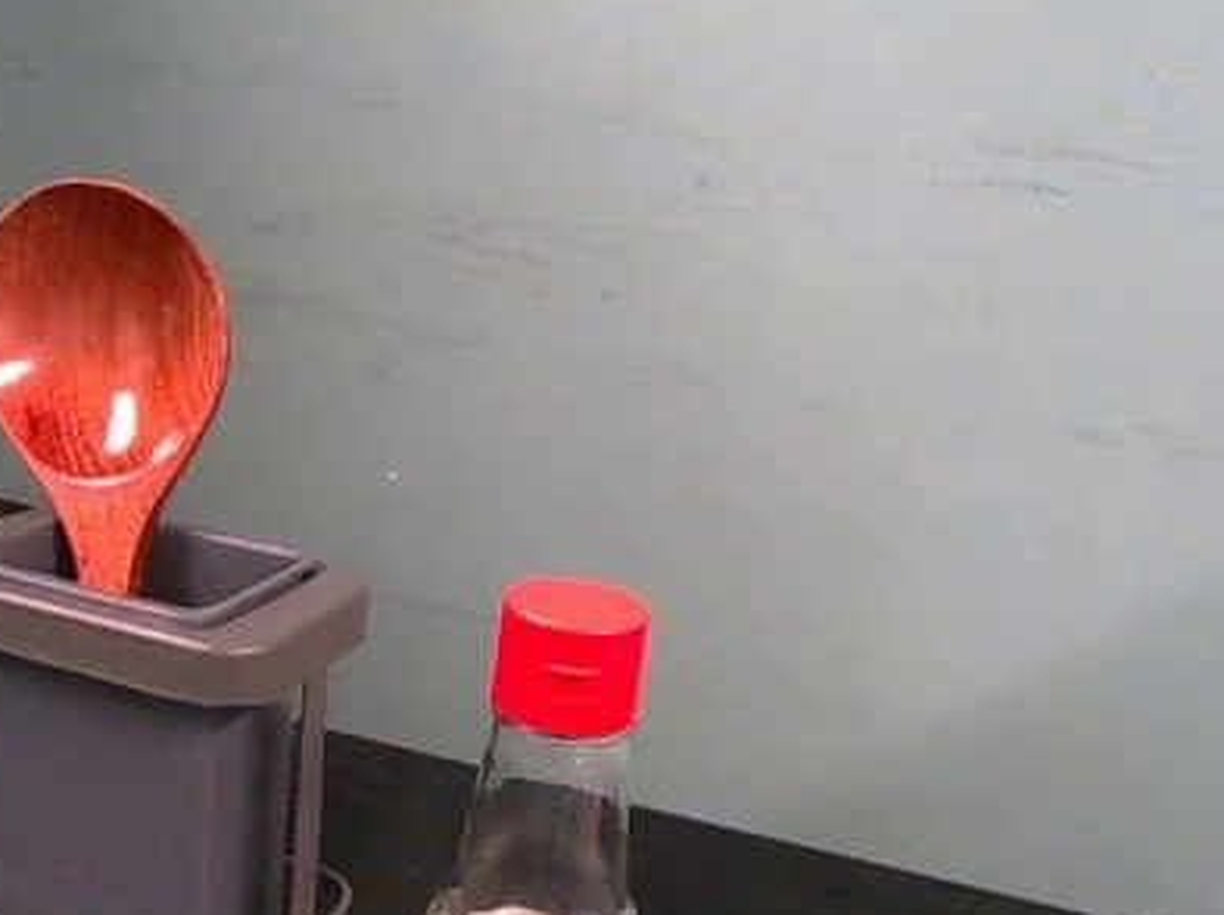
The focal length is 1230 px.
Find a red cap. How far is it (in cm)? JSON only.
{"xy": [571, 633], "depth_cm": 22.6}
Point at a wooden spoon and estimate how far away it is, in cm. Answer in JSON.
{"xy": [101, 319], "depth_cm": 28.0}
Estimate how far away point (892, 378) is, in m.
0.729
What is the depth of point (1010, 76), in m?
0.662
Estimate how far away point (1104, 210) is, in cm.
66.6
